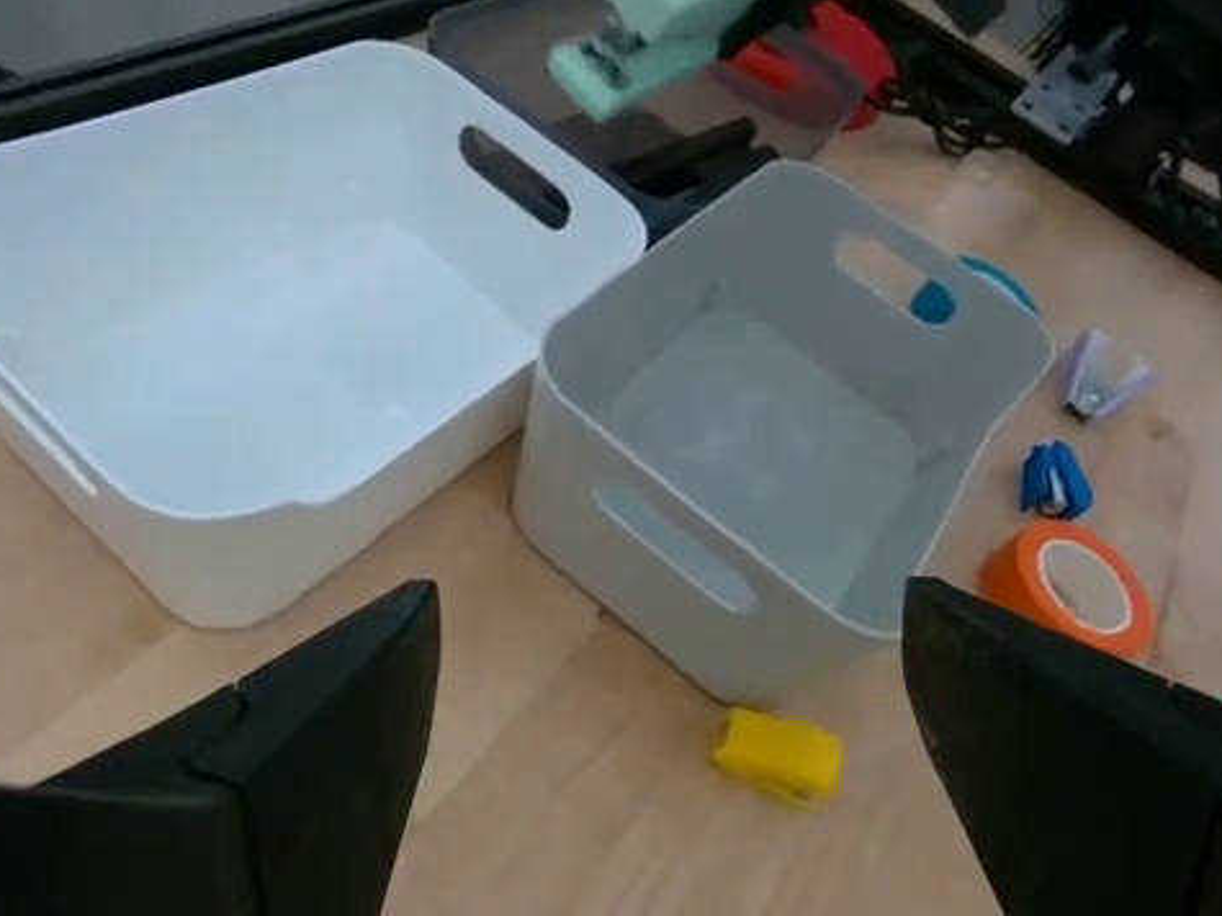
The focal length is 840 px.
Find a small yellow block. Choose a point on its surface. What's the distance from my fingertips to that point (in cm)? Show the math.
Where the fingertips would meet: pixel (665, 607), depth ≈ 11.0 cm
Small yellow block: pixel (778, 752), depth ≈ 26.0 cm
Ahead = object depth - fingertip depth = 26.0 - 11.0 = 15.0 cm
Right of the fingertips ≈ 4.9 cm
Down from the fingertips ≈ 7.2 cm
Straight-line distance = √(ahead² + right² + down²) = √(15.0² + 4.9² + 7.2²) = 17.3 cm
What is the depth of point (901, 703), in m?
0.305
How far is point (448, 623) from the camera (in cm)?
27.4
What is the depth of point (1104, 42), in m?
0.667
